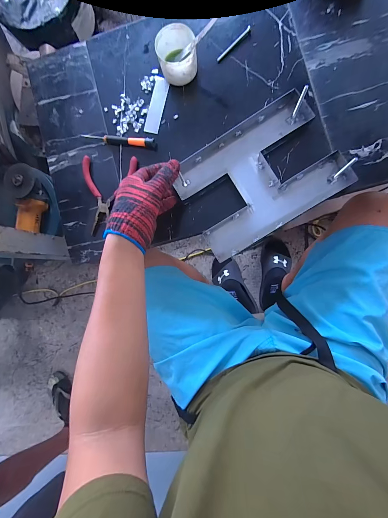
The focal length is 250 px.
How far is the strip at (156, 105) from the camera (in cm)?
45.0
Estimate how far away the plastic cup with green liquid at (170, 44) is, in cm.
42.3
